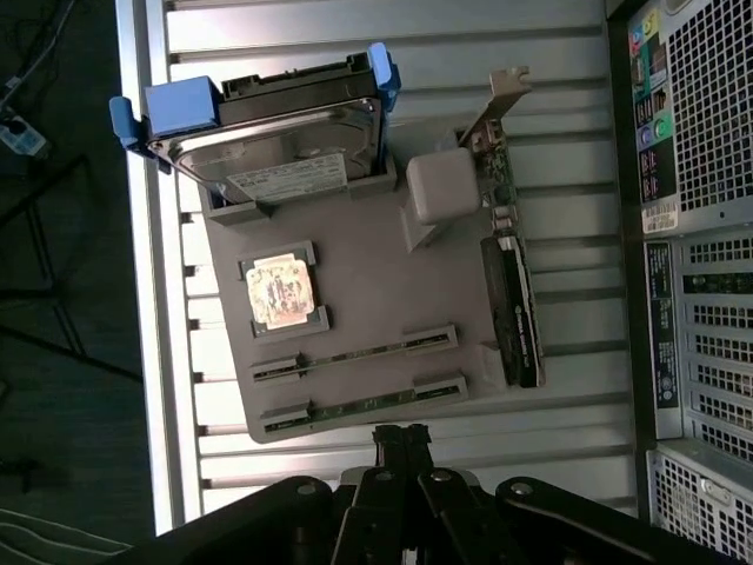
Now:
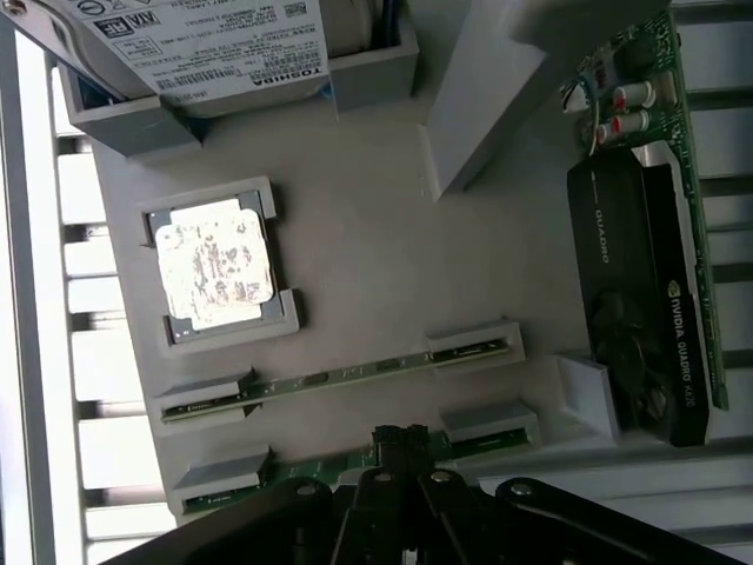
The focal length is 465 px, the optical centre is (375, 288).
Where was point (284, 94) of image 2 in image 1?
[320, 193]
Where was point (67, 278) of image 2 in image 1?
[187, 297]
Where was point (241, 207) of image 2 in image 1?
[295, 258]
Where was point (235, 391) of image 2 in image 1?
[294, 364]
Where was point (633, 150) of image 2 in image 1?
[499, 240]
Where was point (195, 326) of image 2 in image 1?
[269, 327]
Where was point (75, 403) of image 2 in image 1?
[192, 373]
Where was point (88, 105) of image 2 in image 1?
[215, 206]
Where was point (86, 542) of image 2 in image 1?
[199, 456]
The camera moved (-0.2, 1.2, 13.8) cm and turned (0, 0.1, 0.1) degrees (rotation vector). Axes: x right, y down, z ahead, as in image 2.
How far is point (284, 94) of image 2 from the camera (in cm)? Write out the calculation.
Same point in image 1: (320, 193)
Lens distortion: small
With the camera's turn undone = (320, 193) rotated by (0, -0.1, -0.1) degrees = (319, 193)
Parallax in y = 193 - 94 = 99 px
Pixels from centre = 193 - 288 = -95 px
Depth = (focal length * move down - pixels from centre * move ahead) / parallax = (465 * 1.2 - (-95) * 13.8) / 99 = (558 - (-1311)) / 99 = 1869 / 99 = 18.9 cm
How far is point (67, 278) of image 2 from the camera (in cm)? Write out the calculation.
Same point in image 1: (187, 297)
Lens distortion: small
With the camera's turn undone = (187, 297) rotated by (0, -0.1, -0.1) degrees = (186, 297)
Parallax in x = 186 - 67 = 119 px
Pixels from centre = 186 - 375 = -189 px
Depth = (focal length * move right - pixels from centre * move ahead) / parallax = (465 * (-0.2) - (-189) * 13.8) / 119 = (-93 - (-2608.2)) / 119 = 2515.2 / 119 = 21.1 cm
